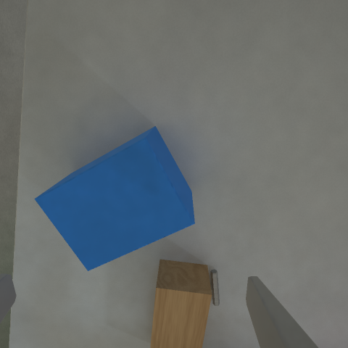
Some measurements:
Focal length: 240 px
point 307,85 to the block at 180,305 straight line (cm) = 16.5
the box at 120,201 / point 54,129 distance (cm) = 8.0
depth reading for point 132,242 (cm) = 13.5
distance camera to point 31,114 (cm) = 16.2
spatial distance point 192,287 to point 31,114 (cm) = 16.3
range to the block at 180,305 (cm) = 16.9
